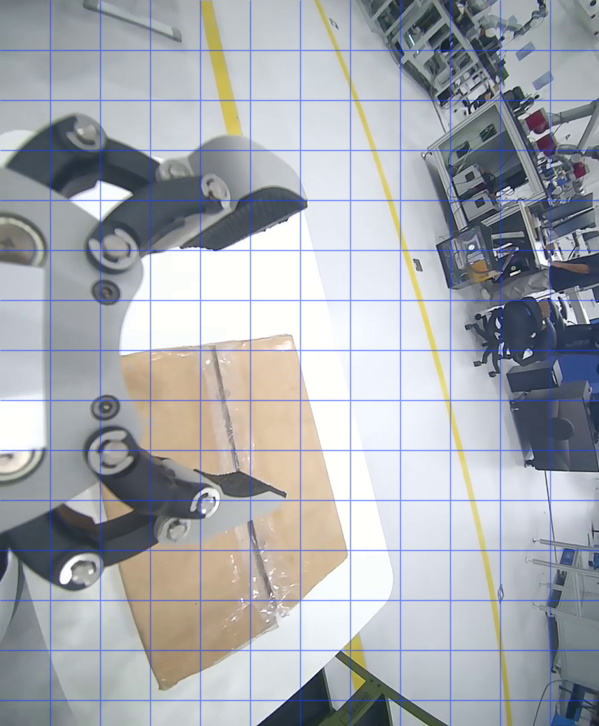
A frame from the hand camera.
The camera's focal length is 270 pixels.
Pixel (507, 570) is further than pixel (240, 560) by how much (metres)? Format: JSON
{"estimate_m": 1.96}
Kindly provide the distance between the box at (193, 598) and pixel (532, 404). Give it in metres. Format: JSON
{"estimate_m": 3.64}
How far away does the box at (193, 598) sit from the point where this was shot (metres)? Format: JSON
{"estimate_m": 0.24}
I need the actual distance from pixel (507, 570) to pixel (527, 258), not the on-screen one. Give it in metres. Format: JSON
{"estimate_m": 2.93}
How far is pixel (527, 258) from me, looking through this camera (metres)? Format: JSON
{"estimate_m": 2.57}
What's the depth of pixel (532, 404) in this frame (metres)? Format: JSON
{"estimate_m": 2.76}
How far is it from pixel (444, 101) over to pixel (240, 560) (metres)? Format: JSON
{"estimate_m": 5.93}
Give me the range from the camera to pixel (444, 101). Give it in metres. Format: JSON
{"estimate_m": 3.88}
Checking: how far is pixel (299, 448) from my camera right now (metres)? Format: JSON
{"estimate_m": 0.35}
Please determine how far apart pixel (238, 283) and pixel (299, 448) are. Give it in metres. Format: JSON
{"estimate_m": 0.34}
